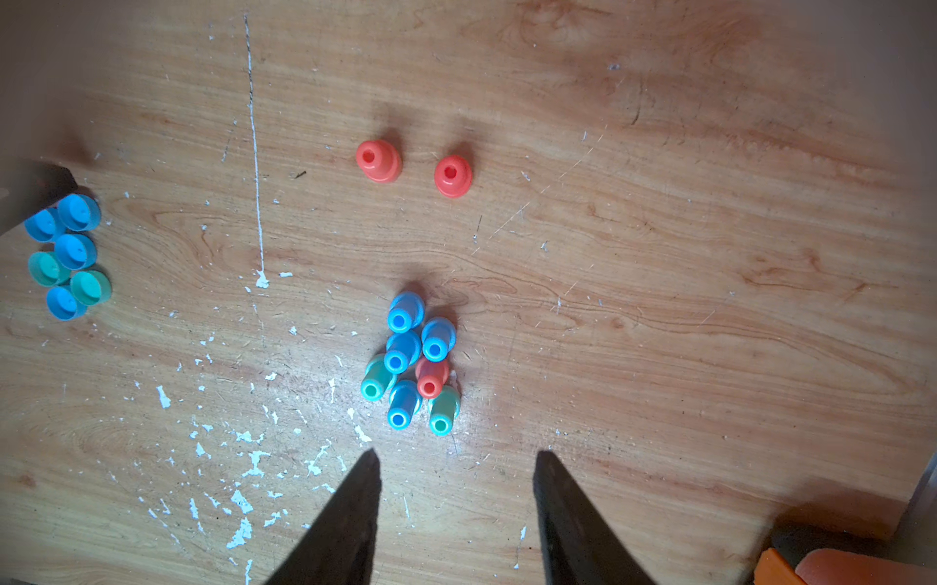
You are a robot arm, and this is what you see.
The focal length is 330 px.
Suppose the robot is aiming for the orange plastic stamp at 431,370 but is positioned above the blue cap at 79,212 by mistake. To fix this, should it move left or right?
right
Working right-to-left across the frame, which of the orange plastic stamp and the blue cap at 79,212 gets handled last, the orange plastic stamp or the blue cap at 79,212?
the blue cap
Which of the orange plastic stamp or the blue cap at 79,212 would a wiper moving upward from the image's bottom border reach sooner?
the orange plastic stamp
